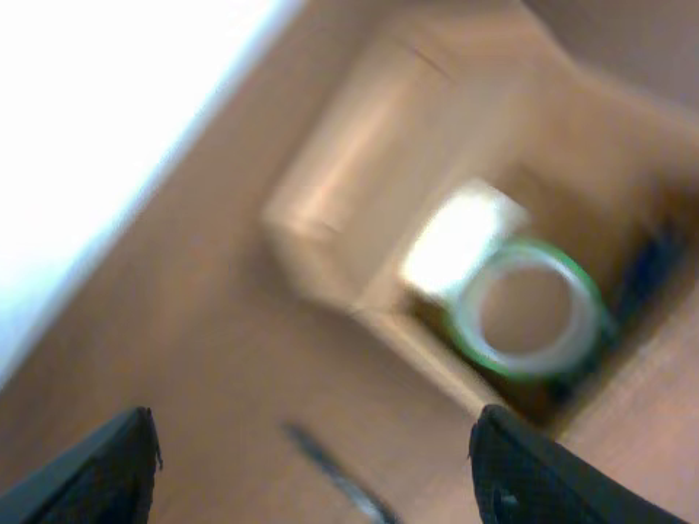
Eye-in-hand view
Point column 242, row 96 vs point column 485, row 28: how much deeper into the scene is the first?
Roughly 7.1cm.
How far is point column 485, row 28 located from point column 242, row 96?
Around 21.7cm, point to point.
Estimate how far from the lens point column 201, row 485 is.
I'd estimate 44.2cm.
